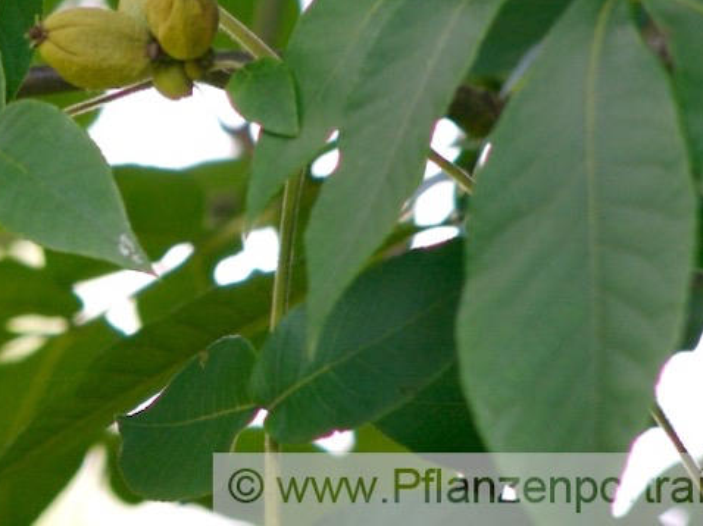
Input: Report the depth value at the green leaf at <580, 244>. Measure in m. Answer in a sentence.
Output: Along the camera's viewing axis, the green leaf at <580, 244> is 0.383 m out.
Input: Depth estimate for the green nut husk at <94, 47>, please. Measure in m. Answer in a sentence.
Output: The green nut husk at <94, 47> lies at roughly 0.485 m from the camera.
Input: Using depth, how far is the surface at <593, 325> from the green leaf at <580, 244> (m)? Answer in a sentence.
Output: The distance of the surface at <593, 325> from the green leaf at <580, 244> is about 0.015 m.
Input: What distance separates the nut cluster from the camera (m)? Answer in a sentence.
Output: Judging by eye, the nut cluster is 0.487 m from the camera.
